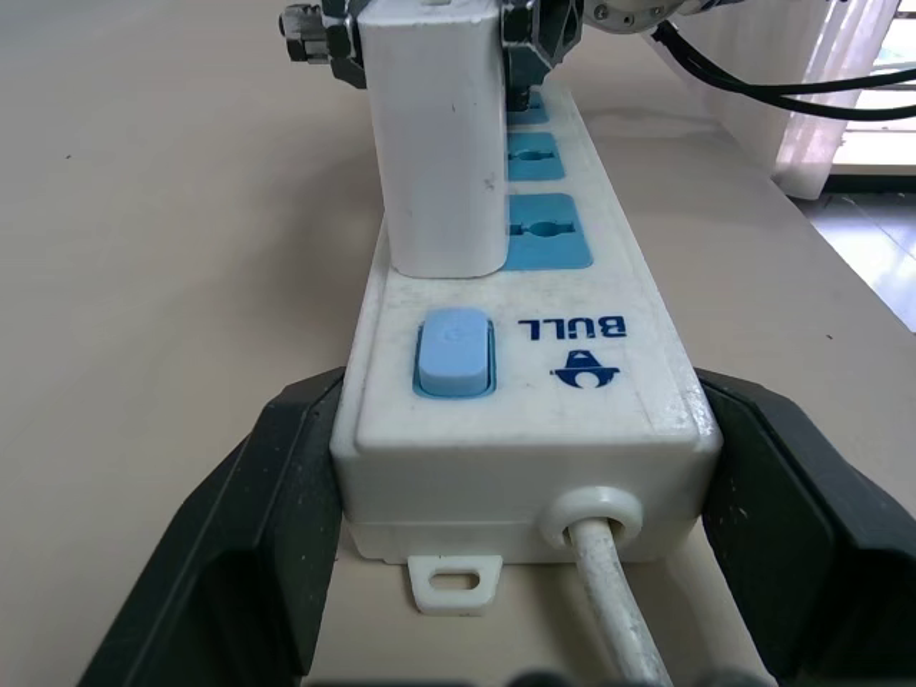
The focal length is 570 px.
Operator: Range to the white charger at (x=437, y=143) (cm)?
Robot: 9.4 centimetres, roughly.
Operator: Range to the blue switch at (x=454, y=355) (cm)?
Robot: 8.8 centimetres, roughly.
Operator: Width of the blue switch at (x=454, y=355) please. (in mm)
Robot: 12 millimetres or so.
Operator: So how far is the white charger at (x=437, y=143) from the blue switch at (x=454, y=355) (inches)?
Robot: Approximately 1.4 inches.
